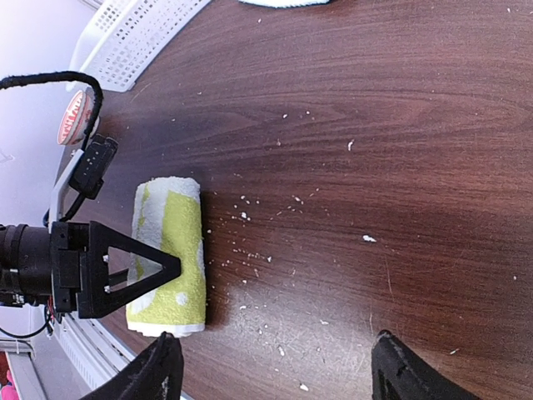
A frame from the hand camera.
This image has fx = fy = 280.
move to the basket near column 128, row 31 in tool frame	Left by 20.6cm, up by 17.7cm and forward by 32.6cm.
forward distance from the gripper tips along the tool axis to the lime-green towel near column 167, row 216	13.7cm.
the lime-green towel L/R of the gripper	Left.
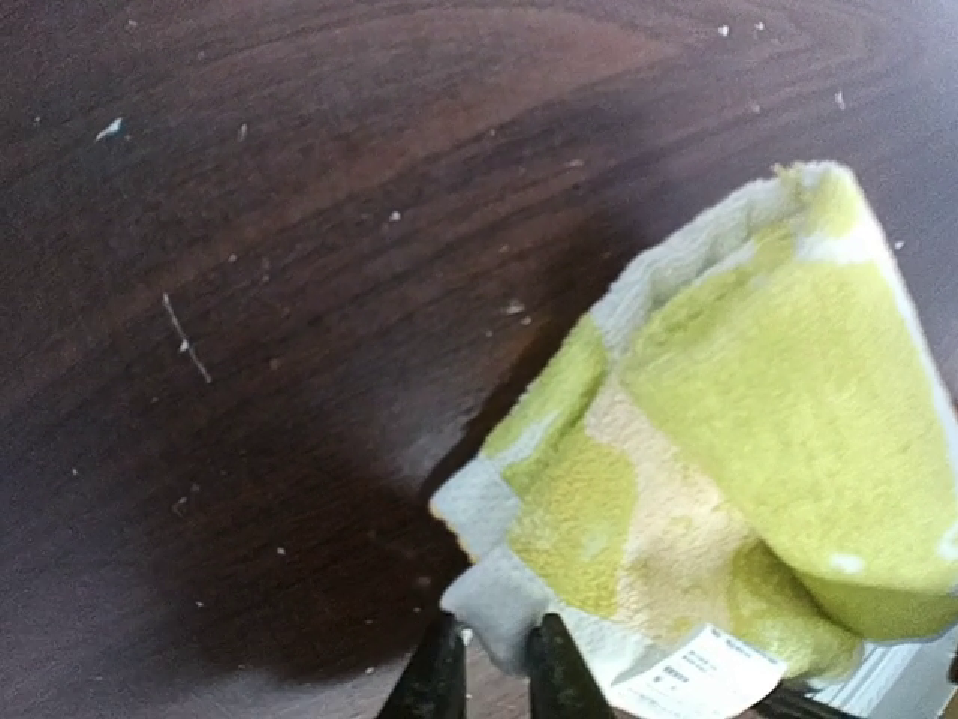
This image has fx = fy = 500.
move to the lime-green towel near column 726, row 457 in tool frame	Right by 4.1cm, up by 3.9cm and forward by 0.7cm.
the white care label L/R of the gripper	Right.
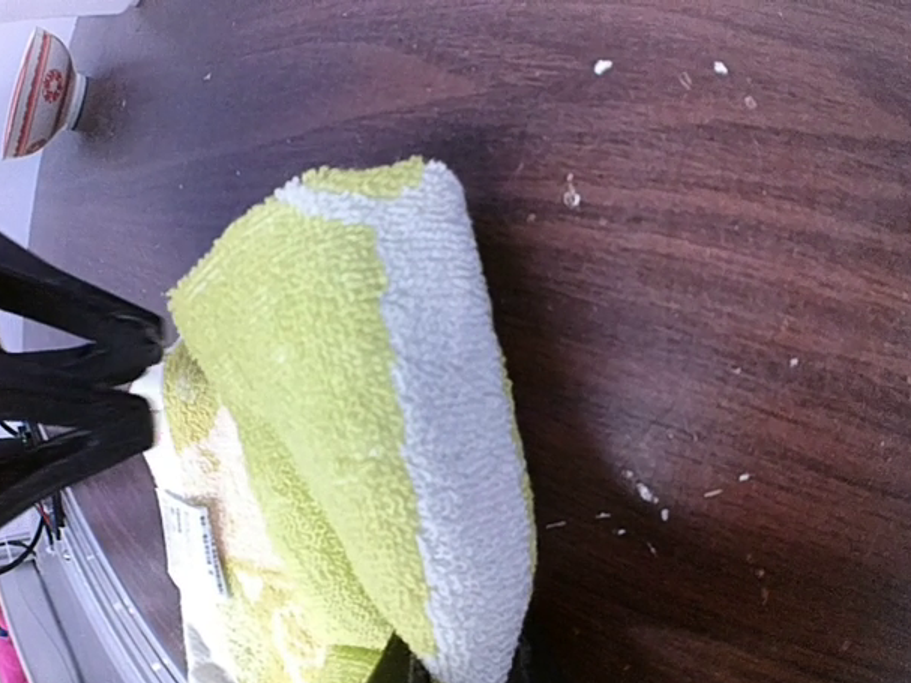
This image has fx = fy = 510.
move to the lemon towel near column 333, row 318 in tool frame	Left by 2.0cm, up by 6.3cm and forward by 0.5cm.
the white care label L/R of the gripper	Left.
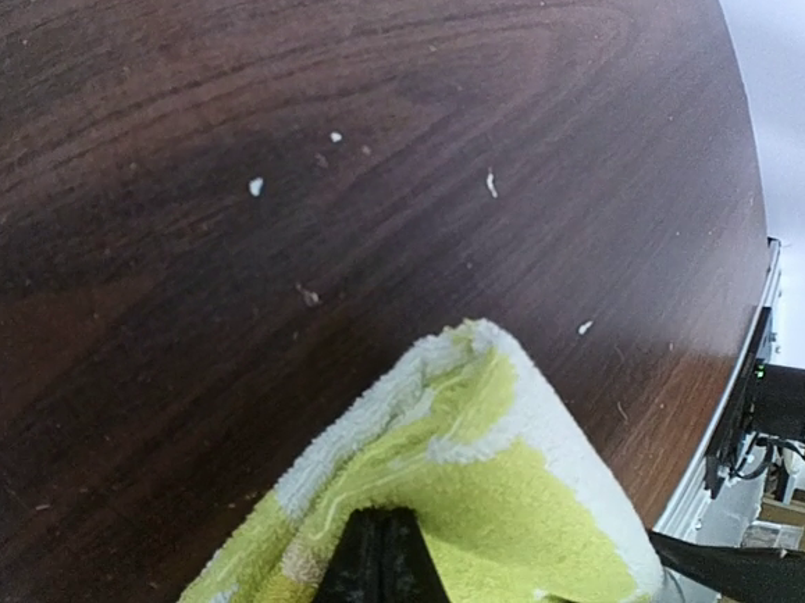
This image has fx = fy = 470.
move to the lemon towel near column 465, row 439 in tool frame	Right by 1.4cm, up by 3.0cm and back by 0.4cm.
